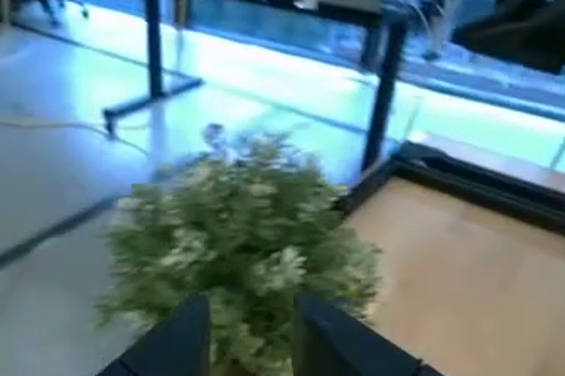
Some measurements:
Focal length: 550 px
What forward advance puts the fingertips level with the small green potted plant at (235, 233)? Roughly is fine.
0.20 m along the approach axis.

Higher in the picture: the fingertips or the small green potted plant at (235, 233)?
The small green potted plant at (235, 233) is higher in the picture.

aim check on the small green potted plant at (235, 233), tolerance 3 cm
Nope

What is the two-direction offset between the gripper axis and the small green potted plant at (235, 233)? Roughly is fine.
Move 0.01 m to the right and 0.06 m down.

